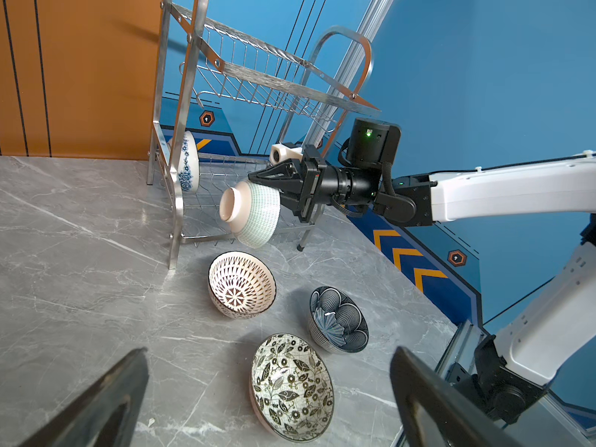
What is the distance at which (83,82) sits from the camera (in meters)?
0.438

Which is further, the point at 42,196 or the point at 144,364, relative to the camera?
the point at 42,196

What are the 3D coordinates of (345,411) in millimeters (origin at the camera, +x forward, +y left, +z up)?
(386, -67, -261)

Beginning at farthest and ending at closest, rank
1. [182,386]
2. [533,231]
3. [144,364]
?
[533,231], [182,386], [144,364]

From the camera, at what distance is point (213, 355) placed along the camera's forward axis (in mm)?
343

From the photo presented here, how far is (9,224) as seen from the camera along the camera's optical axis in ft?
1.052

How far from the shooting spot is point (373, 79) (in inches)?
32.94

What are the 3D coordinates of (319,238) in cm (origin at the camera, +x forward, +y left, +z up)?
(68.9, -5.1, -3.7)

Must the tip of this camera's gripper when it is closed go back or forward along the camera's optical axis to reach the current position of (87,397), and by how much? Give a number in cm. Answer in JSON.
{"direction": "back", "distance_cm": 3.3}

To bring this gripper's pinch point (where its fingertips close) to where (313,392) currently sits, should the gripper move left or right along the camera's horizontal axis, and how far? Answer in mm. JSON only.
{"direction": "right", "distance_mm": 29}

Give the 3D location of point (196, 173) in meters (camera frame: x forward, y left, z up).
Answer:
(0.464, 0.198, 0.091)

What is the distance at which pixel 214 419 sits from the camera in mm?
293

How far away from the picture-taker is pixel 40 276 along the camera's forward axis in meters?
0.297

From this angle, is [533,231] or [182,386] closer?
[182,386]

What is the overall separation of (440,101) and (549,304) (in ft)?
1.777

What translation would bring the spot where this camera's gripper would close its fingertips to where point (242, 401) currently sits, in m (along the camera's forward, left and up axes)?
(0.227, 0.063, -0.168)

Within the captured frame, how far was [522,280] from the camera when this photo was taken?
669mm

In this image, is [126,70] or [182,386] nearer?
[182,386]

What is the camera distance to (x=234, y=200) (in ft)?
1.155

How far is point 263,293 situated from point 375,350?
247 millimetres

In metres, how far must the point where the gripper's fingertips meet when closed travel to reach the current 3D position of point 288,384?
0.312

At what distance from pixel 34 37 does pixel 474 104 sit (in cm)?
92.5

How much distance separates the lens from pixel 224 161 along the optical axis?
2.447ft

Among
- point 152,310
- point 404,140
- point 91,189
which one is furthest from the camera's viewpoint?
point 404,140

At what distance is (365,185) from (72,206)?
49.0 centimetres

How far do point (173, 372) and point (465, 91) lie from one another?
0.850 meters

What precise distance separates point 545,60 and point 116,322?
3.040 ft
